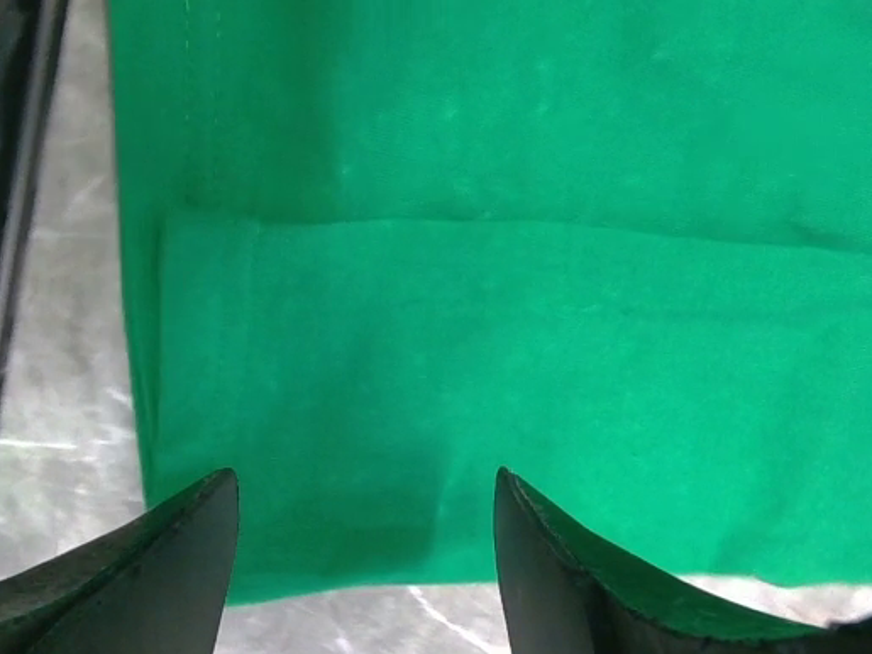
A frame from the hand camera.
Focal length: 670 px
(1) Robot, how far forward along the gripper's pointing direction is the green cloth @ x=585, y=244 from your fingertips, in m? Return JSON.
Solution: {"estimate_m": 0.041}
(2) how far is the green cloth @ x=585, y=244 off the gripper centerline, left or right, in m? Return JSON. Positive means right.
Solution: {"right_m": 0.049}
